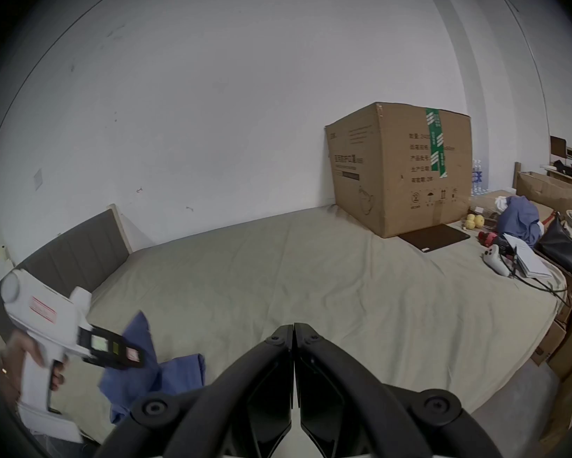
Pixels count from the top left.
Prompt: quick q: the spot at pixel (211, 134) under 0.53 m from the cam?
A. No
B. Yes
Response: A. No

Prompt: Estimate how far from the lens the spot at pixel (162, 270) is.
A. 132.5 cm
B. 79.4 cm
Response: B. 79.4 cm

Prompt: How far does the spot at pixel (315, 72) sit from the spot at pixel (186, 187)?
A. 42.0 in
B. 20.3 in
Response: A. 42.0 in

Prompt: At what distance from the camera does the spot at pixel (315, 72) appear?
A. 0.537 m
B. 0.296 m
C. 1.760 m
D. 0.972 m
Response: D. 0.972 m

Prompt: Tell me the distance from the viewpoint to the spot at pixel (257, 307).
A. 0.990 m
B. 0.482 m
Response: B. 0.482 m

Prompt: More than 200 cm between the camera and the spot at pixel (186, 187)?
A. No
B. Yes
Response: A. No

